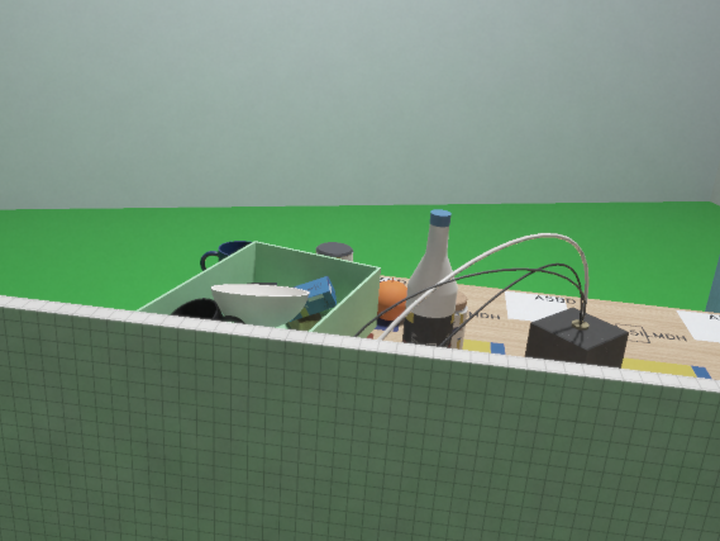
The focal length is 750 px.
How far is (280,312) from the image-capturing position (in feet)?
3.806

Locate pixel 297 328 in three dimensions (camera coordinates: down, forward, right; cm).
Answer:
(10.3, 132.6, -10.9)

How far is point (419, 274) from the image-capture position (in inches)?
43.59

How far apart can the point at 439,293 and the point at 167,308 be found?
0.439 m

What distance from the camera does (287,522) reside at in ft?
2.230

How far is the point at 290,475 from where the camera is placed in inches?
26.00

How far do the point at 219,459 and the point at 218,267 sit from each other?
27.44 inches

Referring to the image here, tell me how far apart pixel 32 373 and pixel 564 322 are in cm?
83.8

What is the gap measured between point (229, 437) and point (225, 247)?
0.920 metres

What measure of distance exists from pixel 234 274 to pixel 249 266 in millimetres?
56

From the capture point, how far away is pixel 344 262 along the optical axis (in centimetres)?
138.2

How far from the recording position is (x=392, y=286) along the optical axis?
140.6cm

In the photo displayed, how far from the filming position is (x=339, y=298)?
4.630ft

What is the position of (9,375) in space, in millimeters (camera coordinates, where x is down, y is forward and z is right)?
(92, 659, -306)

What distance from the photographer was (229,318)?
115.6 centimetres

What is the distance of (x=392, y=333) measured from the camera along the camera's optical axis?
54.52 inches

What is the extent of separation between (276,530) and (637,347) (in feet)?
3.067

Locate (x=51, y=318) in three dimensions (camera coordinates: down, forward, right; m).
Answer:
(0.040, 0.633, -0.259)

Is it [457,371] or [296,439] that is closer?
[457,371]
